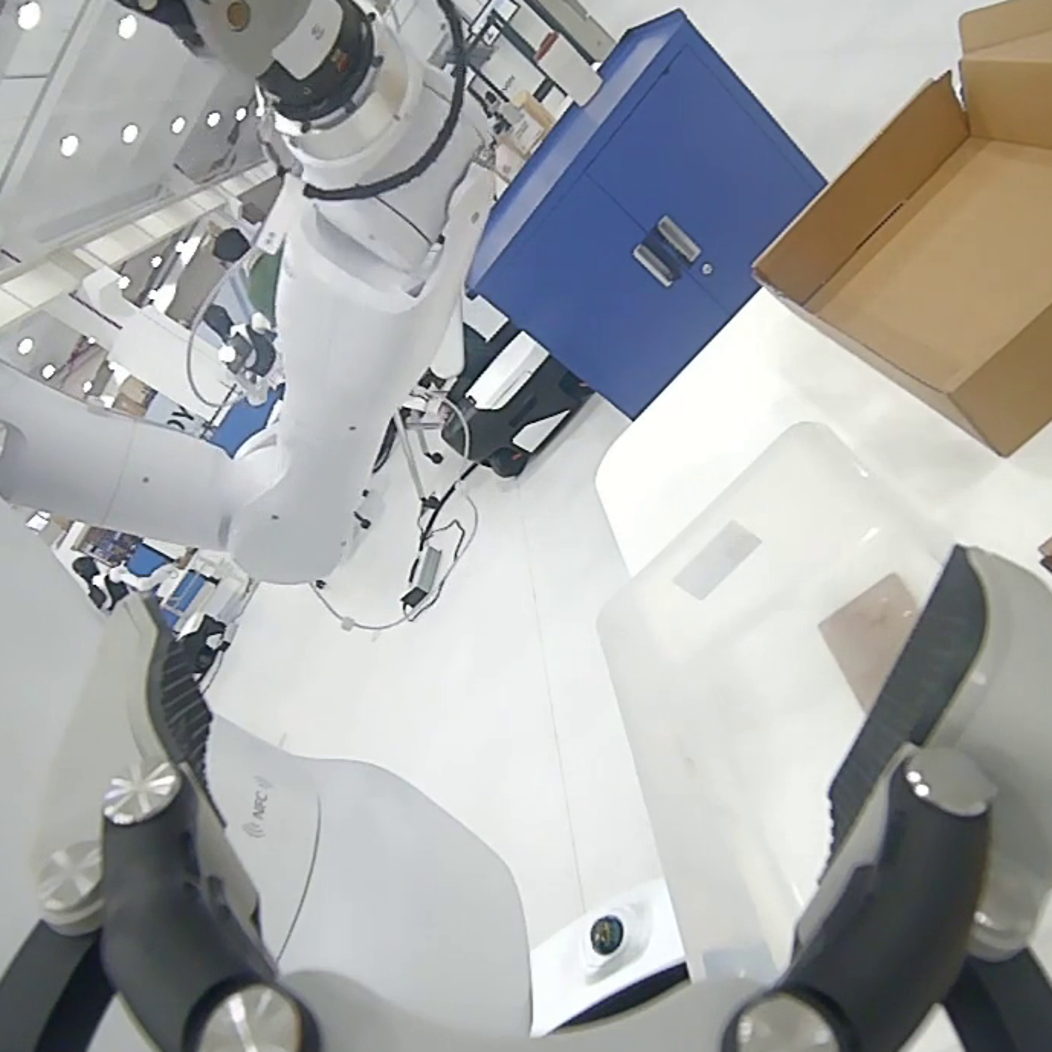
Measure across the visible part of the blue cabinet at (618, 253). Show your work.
True span ~ 63.7 cm
Edge pixels: (545, 347), (747, 90)
Span in pixels = sqrt((747 - 545)**2 + (347 - 90)**2) = 327 px
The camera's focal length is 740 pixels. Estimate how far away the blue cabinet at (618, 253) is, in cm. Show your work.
Depth = focal length * true span / span in pixels = 740 * 63.7 / 327 = 144.2 cm
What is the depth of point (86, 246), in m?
5.594
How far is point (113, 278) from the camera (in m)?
5.512
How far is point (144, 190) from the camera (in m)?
6.046
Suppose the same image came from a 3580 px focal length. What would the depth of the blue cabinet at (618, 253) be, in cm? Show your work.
Depth = focal length * true span / span in pixels = 3580 * 63.7 / 327 = 697.4 cm
